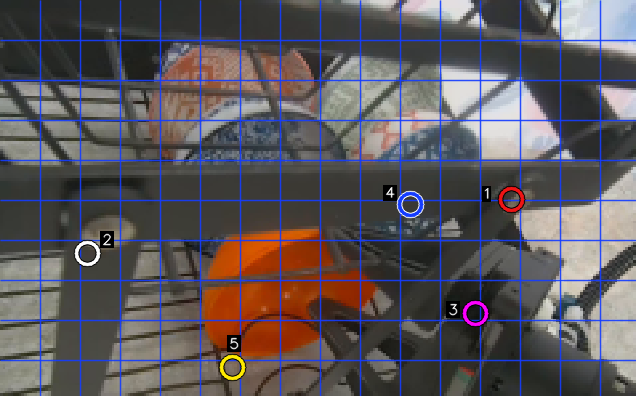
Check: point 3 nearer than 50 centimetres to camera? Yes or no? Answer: Yes.
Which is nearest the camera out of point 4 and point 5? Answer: point 4
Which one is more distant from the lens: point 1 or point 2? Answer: point 1
